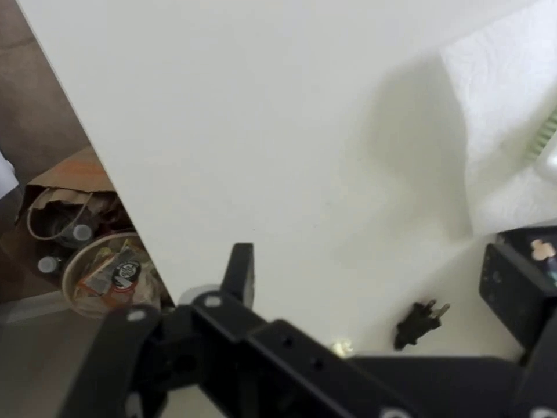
depth to the spot at [543, 101]:
31 centimeters
the spot at [228, 328] vs the black plug at [417, 325] closest:
the spot at [228, 328]
depth at the spot at [548, 290]:
12 centimeters
